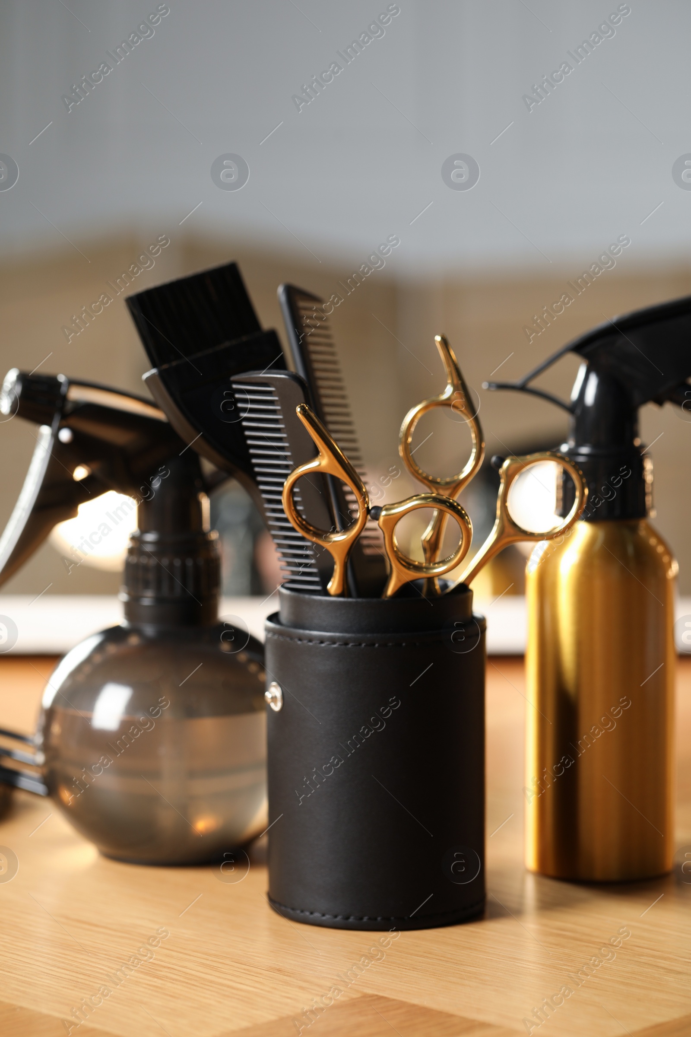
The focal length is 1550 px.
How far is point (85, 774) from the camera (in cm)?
58.1
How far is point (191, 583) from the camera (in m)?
0.595
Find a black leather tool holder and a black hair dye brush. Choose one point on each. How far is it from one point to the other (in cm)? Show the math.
Black leather tool holder: at (375, 759), depth ≈ 51.9 cm
Black hair dye brush: at (205, 360), depth ≈ 56.1 cm
Gap in the image plane ≈ 15.1 cm
Depth gap = 56.1 − 51.9 = 4.2 cm
Straight-line distance = √(gap in the image plane² + depth gap²) = √(15.1² + 4.2²) = 15.7 cm
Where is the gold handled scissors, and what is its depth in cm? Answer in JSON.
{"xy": [473, 462], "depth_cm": 53.6}
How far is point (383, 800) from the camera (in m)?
0.520
